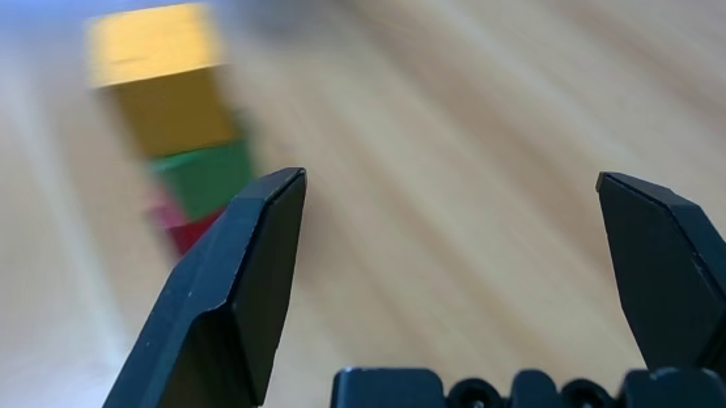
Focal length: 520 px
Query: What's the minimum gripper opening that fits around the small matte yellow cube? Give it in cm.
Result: 3.5 cm.
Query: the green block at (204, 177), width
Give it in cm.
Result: 3.5 cm.
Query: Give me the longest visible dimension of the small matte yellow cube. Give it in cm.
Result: 5.5 cm.
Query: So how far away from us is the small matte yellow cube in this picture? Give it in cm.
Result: 17.8 cm.
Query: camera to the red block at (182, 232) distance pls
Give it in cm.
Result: 22.3 cm.
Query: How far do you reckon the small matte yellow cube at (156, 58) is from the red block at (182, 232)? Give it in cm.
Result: 8.1 cm.
